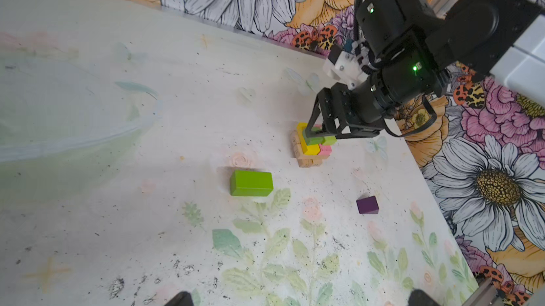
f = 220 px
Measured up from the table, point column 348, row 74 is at 0.16 m.
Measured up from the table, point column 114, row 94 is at 0.00 m.
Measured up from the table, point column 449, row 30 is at 0.29 m.
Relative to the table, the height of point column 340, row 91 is 0.16 m.
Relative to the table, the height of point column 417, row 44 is 0.26 m.
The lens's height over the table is 0.33 m.
